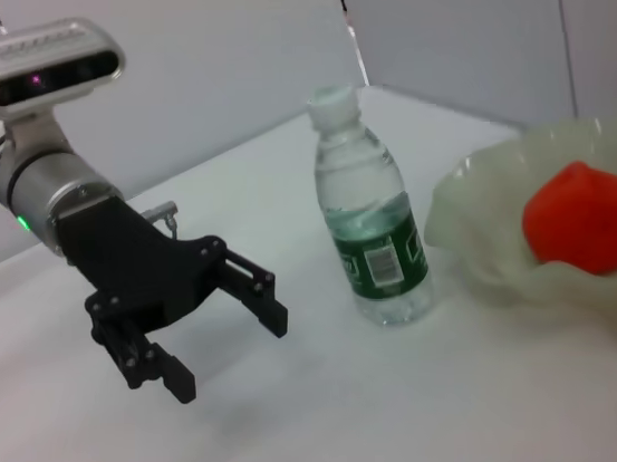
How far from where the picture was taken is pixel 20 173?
0.42m

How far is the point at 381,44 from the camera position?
0.87m

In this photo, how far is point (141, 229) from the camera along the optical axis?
40.2cm

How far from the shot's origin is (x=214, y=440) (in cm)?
45.9

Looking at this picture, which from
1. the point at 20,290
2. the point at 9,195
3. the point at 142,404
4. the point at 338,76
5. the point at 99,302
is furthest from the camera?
the point at 338,76

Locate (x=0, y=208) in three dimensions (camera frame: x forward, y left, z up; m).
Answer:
(0.827, 0.370, 0.028)

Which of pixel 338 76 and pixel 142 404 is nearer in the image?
pixel 142 404

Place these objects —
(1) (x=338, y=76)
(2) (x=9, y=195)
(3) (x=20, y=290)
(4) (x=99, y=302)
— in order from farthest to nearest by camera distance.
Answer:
(1) (x=338, y=76)
(3) (x=20, y=290)
(2) (x=9, y=195)
(4) (x=99, y=302)

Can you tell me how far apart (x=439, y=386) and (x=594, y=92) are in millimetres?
305

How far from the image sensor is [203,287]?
0.40 metres

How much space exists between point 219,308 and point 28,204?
21.9cm

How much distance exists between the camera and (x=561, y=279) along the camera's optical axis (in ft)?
1.34

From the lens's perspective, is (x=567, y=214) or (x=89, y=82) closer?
(x=89, y=82)

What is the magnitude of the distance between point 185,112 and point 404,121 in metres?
0.28

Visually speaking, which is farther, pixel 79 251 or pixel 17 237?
pixel 17 237

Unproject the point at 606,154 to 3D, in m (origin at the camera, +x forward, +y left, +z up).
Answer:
(0.533, -0.235, 0.060)

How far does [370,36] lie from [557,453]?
25.29 inches

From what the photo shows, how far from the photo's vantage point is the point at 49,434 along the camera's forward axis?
52.3 centimetres

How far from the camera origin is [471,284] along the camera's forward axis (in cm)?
50.8

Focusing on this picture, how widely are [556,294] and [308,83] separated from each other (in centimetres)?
56.2

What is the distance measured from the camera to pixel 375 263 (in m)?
0.46

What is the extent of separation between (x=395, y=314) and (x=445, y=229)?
2.89 inches

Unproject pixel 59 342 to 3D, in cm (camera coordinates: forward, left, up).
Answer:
(63.4, 23.0, -10.3)
